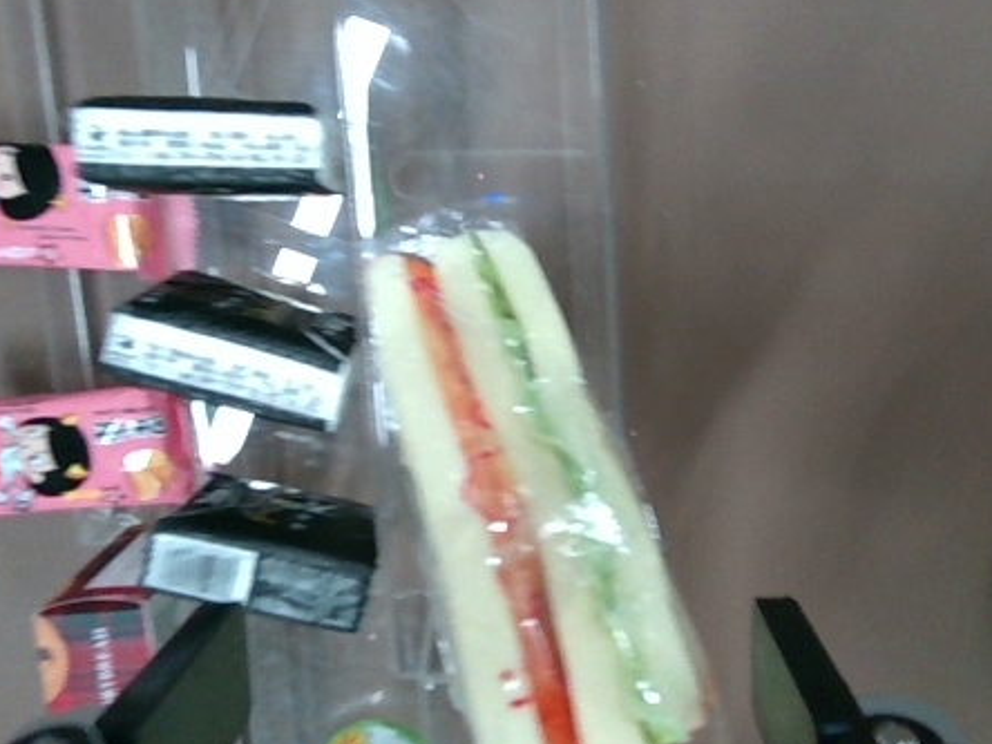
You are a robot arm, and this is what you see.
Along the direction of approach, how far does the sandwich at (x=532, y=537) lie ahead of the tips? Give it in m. Something like 0.040 m.
